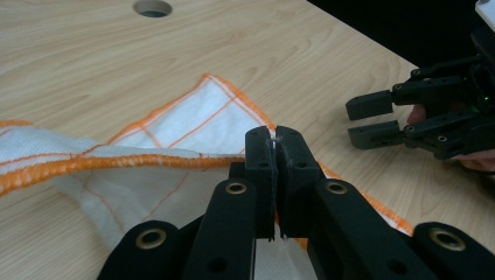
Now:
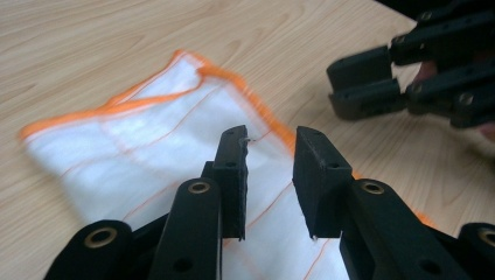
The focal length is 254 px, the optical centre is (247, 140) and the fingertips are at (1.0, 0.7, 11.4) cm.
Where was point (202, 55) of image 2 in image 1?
[226, 78]
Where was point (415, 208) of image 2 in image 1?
[399, 215]
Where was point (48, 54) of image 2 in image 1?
[97, 69]
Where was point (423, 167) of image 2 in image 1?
[407, 183]
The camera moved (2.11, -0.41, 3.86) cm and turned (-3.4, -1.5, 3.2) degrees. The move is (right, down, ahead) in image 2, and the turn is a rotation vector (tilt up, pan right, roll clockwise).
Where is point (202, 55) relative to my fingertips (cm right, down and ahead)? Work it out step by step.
Same point in image 1: (226, 78)
Lens distortion: small
With the camera's turn undone = (226, 78) rotated by (3.4, 1.5, -3.2) degrees = (228, 63)
Disparity in x = 228 − 202 = 26 px
Pixels from centre = 228 − 247 = -19 px
Depth = (focal length × move right − pixels from centre × move ahead) ÷ disparity = (254 × 2.11 − (-19) × 3.86) ÷ 26 = (535.94 − (-73.34)) ÷ 26 = 609.28 ÷ 26 = 23.4 cm
Right of the camera = (x − centre x) × depth ÷ focal length = (202 − 247) × 23.4 ÷ 254 = -4.1 cm
Down from the camera = (y − centre y) × depth ÷ focal length = (55 − 140) × 23.4 ÷ 254 = -7.8 cm
From the fingertips = (right, down, depth) − fingertips = (-4.1, -7.8, 23.4) − (1.0, 0.7, 11.4) = (-5.1, -8.5, 12.0) cm
Is that point where the fingertips would close? no
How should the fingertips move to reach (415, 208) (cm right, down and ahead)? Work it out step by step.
Same point in image 1: (399, 215)
Lens distortion: small
With the camera's turn undone = (399, 215) rotated by (3.4, 1.5, -3.2) degrees = (409, 191)
Disparity in y = 191 − 208 = -17 px
Pixels from centre = 191 − 140 = 51 px
Depth = (focal length × move down − pixels from centre × move ahead) ÷ disparity = (254 × (-0.41) − 51 × 3.86) ÷ (-17) = (-104.14 − 196.86) ÷ (-17) = -301 ÷ (-17) = 17.7 cm
Right of the camera = (x − centre x) × depth ÷ focal length = (415 − 247) × 17.7 ÷ 254 = 11.7 cm
Down from the camera = (y − centre y) × depth ÷ focal length = (208 − 140) × 17.7 ÷ 254 = 4.7 cm
From the fingertips = (right, down, depth) − fingertips = (11.7, 4.7, 17.7) − (1.0, 0.7, 11.4) = (10.7, 4.0, 6.3) cm
Is that point where the fingertips would close? no
